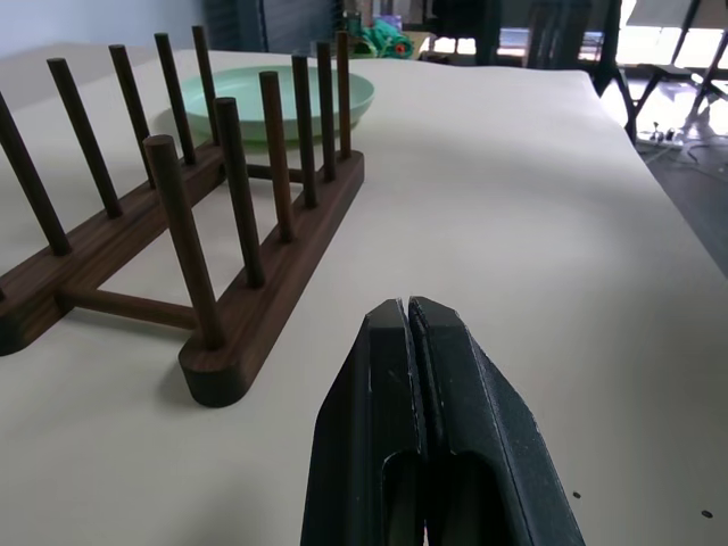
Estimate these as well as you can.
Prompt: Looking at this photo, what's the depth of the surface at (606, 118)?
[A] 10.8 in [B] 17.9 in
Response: [B] 17.9 in

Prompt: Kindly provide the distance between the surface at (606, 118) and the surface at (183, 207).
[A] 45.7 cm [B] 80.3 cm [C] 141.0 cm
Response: [A] 45.7 cm

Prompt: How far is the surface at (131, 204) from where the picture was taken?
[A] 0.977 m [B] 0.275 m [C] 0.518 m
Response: [B] 0.275 m

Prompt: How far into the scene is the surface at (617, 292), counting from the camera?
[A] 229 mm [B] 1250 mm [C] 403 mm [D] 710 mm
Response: [A] 229 mm

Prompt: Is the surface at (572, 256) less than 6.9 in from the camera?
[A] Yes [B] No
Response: [B] No

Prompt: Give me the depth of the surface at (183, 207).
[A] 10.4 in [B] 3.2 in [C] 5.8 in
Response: [C] 5.8 in

